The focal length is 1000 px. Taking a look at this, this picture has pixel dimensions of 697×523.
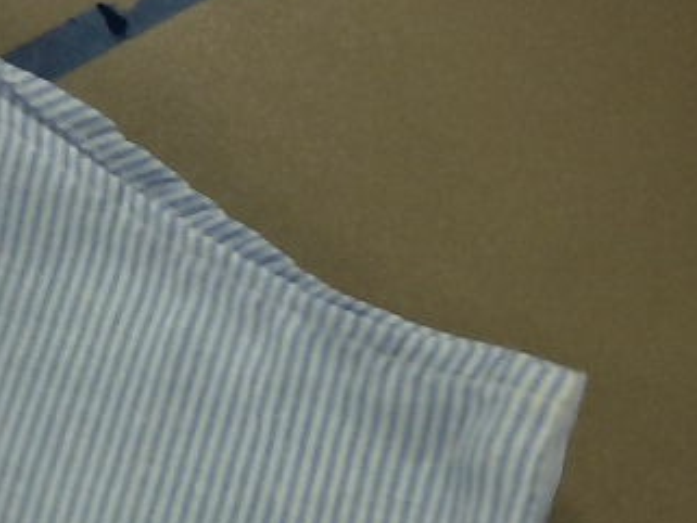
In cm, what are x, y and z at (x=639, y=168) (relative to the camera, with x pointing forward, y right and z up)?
(19.1, 5.3, 1.7)

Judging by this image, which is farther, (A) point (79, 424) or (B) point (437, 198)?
(B) point (437, 198)

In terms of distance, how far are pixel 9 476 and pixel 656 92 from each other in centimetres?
13.6

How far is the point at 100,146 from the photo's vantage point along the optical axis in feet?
0.566

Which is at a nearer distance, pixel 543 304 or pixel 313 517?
pixel 313 517

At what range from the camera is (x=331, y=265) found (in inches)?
7.10

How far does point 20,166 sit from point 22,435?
4.7cm

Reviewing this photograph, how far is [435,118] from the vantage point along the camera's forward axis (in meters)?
0.191

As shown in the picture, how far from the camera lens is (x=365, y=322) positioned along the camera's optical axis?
0.168 m

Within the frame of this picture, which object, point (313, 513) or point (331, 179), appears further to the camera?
point (331, 179)

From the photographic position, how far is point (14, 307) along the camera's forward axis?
168 millimetres

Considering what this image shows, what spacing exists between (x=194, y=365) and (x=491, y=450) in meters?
0.050

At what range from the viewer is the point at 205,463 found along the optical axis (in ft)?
0.528

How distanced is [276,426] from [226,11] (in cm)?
8.2

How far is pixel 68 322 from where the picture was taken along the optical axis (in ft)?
0.550

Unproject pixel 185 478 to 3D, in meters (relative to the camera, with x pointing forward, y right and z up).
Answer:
(0.160, -0.026, -0.035)

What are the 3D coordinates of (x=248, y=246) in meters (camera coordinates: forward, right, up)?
(0.173, -0.017, 0.003)

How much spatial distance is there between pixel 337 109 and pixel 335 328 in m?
0.045

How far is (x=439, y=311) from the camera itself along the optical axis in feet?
0.589

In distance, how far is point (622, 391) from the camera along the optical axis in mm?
178

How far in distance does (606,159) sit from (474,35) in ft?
0.112
